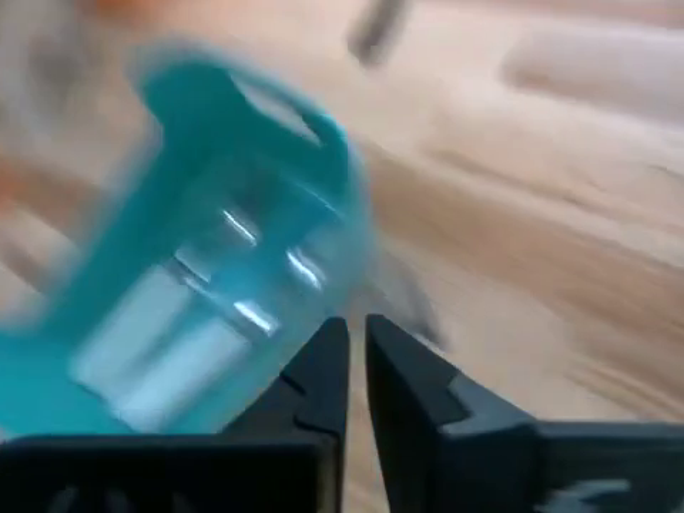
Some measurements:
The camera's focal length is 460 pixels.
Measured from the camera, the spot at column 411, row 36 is 26.4 centimeters away.
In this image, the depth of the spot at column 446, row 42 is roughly 25.5 centimeters.
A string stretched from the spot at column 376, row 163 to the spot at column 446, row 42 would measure 7.7 centimeters.
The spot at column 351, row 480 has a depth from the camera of 21.0 centimeters.
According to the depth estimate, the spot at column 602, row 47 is 22.5 centimeters from the camera.
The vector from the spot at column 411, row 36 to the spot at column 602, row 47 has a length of 9.6 centimeters.
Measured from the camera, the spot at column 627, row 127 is 21.2 centimeters away.
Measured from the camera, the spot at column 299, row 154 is 24.2 centimeters away.
